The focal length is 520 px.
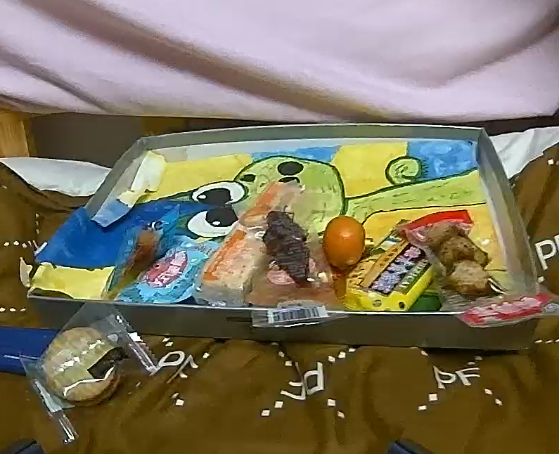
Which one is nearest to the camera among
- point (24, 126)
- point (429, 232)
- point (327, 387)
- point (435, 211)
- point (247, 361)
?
point (327, 387)

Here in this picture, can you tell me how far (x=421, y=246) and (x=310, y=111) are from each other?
0.21 metres

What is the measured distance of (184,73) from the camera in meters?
0.51

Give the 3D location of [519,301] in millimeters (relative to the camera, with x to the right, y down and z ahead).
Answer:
(147, 39, 294)

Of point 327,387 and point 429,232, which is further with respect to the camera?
point 429,232

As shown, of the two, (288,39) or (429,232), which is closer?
(429,232)

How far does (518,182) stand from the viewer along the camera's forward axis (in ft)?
1.38

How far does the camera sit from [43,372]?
300 millimetres

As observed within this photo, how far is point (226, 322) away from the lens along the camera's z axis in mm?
334

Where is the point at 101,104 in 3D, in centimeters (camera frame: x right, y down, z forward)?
(-18.1, -13.3, 51.8)

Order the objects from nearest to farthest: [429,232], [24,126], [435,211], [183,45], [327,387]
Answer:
[327,387]
[429,232]
[435,211]
[183,45]
[24,126]

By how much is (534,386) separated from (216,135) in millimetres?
391

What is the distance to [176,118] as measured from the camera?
1.792ft

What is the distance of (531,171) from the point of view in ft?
1.37

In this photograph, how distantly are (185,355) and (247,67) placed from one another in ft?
0.94

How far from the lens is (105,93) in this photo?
1.677 ft

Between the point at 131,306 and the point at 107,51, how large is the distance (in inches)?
11.67

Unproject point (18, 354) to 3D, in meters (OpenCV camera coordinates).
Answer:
(-0.181, 0.085, 0.326)

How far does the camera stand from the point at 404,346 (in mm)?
321

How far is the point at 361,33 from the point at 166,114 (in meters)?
0.22

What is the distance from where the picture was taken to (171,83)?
1.673ft

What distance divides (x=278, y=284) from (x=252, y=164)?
0.23 m

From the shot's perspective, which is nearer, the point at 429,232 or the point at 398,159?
the point at 429,232
